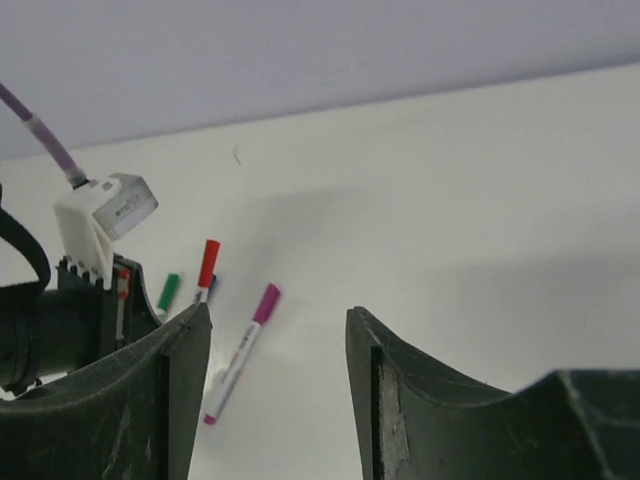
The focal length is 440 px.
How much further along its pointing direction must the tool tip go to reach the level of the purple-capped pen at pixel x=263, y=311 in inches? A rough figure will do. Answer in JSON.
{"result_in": 6}
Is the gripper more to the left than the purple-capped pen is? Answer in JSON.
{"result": false}
